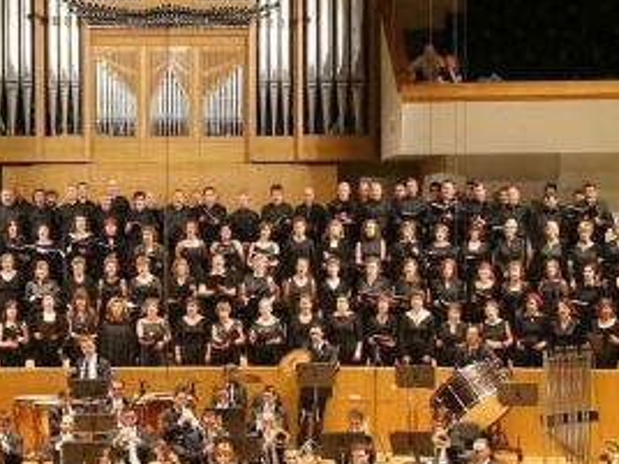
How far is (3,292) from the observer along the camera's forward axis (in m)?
18.9

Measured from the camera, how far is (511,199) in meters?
20.2

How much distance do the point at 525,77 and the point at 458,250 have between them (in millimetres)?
4024

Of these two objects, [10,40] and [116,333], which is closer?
[116,333]

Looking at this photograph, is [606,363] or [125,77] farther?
[125,77]

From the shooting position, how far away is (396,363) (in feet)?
61.1

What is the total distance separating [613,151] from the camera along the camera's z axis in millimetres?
22271

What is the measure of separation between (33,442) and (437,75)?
6573 mm

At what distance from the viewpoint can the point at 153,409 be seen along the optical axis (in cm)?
1742

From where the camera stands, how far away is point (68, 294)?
19146 millimetres

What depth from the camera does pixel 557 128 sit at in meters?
22.3

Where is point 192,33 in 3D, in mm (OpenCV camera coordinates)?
(-1174, -1999, 22664)

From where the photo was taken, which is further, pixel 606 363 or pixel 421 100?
pixel 421 100

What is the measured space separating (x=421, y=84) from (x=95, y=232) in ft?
13.1

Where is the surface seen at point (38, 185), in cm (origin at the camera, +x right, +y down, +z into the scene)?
(-276, -47, 2283)

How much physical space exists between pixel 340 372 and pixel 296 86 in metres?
5.14

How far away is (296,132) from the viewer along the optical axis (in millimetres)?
22929

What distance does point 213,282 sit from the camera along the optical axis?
19010mm

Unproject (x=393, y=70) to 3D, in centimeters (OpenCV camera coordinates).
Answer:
(83, -160, 2245)

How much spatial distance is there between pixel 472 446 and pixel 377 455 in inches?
85.5

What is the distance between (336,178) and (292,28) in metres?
1.62
